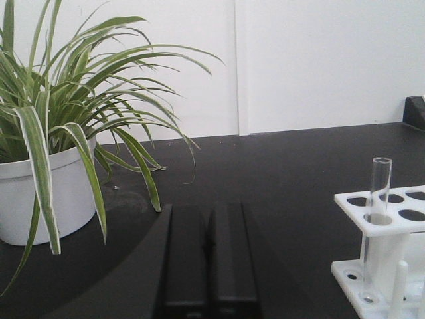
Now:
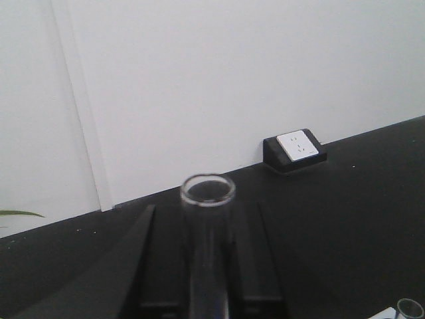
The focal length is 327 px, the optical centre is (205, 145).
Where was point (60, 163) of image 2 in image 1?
[215, 86]
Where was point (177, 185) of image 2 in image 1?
[308, 128]
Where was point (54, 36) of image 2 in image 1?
out of view
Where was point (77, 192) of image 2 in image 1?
[223, 114]
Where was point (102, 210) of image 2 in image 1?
[240, 134]
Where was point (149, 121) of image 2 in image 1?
[292, 60]
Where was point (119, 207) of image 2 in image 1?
[254, 135]
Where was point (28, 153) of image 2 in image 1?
[194, 73]
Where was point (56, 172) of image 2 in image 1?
[211, 94]
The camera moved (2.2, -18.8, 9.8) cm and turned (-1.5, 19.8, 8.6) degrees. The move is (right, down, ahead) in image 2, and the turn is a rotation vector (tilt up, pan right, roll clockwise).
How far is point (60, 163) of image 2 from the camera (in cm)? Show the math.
In image 1: (215, 86)
Lens distortion: small
With the camera's turn undone = (215, 86) rotated by (1.5, -19.8, -8.6) degrees = (88, 81)
Disparity in y = 81 − 163 = -82 px
Pixels from centre = 81 − 145 = -64 px
Depth = (focal length × move down − pixels from centre × move ahead) / disparity = (327 × (-18.8) − (-64) × 9.8) / (-82) = (-6147.6 − (-627.2)) / (-82) = -5520.4 / (-82) = 67.3 cm
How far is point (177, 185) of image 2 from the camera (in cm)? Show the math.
In image 1: (308, 128)
Lens distortion: small
With the camera's turn undone = (308, 128) rotated by (1.5, -19.8, -8.6) degrees = (188, 114)
Disparity in y = 114 − 185 = -71 px
Pixels from centre = 114 − 145 = -31 px
Depth = (focal length × move down − pixels from centre × move ahead) / disparity = (327 × (-18.8) − (-31) × 9.8) / (-71) = (-6147.6 − (-303.8)) / (-71) = -5843.8 / (-71) = 82.3 cm
